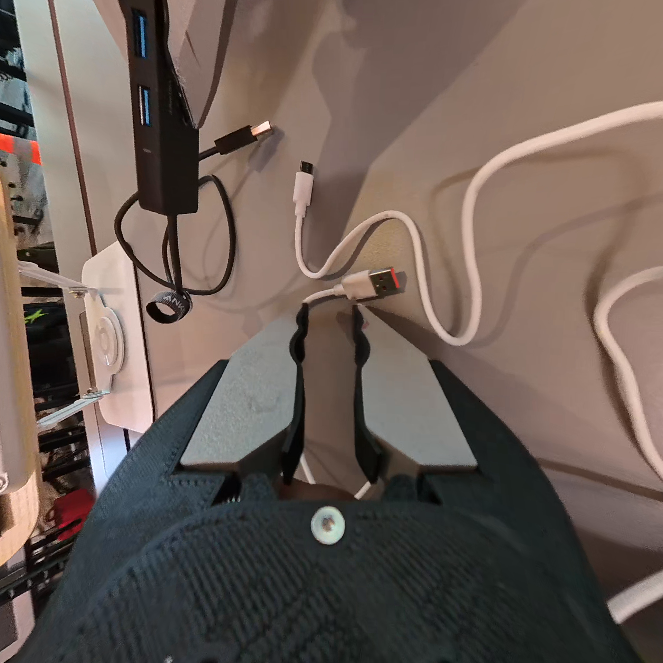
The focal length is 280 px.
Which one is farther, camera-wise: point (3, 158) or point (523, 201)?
point (3, 158)
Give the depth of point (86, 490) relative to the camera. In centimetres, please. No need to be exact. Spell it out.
two hundred ninety-six centimetres
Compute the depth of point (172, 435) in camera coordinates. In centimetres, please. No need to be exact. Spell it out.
seven centimetres
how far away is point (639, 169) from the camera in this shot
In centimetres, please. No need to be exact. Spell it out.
nine centimetres
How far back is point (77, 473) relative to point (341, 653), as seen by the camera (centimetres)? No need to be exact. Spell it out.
two hundred ninety-seven centimetres
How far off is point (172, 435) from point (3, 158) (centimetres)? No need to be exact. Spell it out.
six hundred forty-four centimetres
